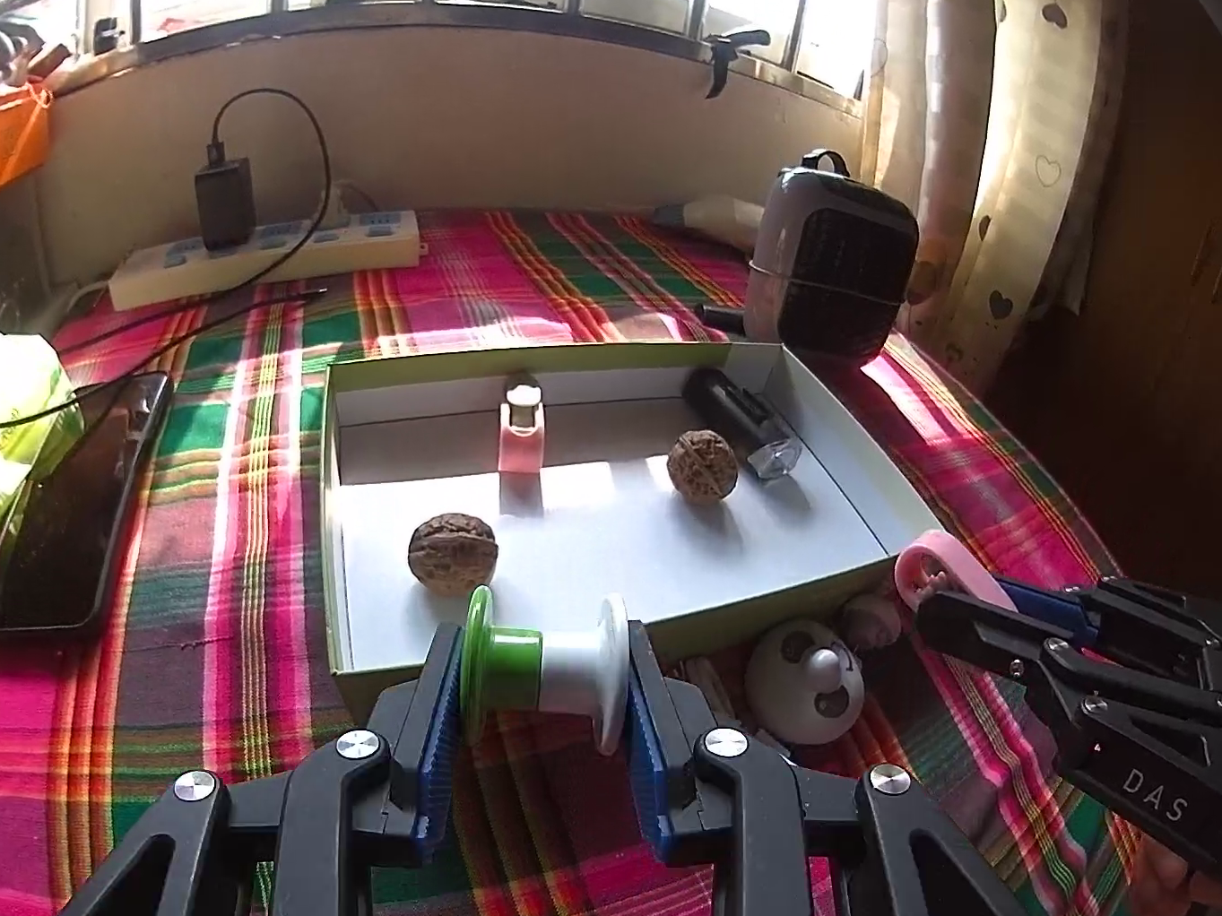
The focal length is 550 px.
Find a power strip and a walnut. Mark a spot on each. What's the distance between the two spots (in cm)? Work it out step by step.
Power strip: at (158, 274), depth: about 31.8 cm
Walnut: at (451, 549), depth: about 17.5 cm
Offset across the image: about 31.6 cm
Depth offset = 31.8 - 17.5 = 14.3 cm
Straight-line distance = sqrt(offset across the image^2 + depth offset^2) = sqrt(31.6^2 + 14.3^2) = 34.7 cm
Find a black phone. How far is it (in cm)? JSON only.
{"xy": [82, 557], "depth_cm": 16.4}
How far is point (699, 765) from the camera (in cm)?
7.4
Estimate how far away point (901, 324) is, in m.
0.457
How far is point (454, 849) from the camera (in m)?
0.131
